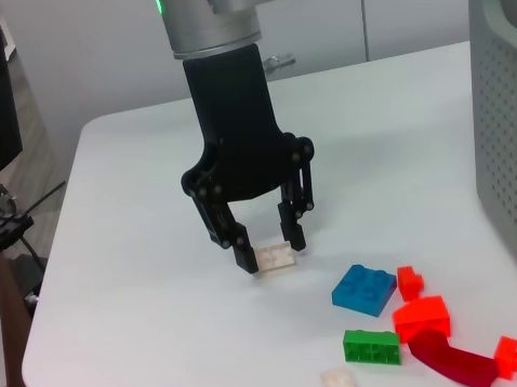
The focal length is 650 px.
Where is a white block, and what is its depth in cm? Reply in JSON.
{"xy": [274, 257], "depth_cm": 46.3}
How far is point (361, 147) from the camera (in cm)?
59.2
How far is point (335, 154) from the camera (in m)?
0.59
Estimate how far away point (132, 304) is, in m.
0.45
